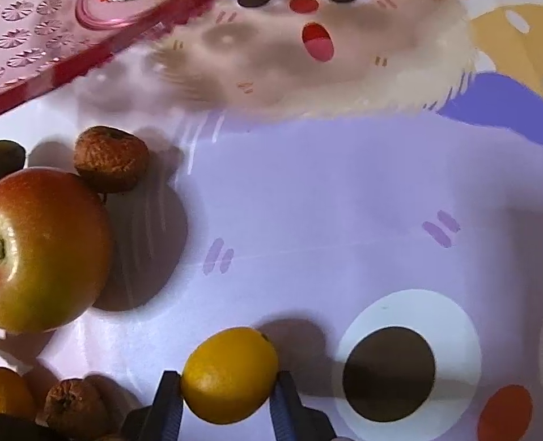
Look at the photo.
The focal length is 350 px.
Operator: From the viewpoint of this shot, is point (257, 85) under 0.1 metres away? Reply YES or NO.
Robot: NO.
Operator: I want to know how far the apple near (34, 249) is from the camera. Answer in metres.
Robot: Around 0.096 metres.
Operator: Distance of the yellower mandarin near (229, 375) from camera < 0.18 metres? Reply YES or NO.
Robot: YES.
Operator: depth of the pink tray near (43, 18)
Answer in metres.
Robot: Around 0.170 metres.
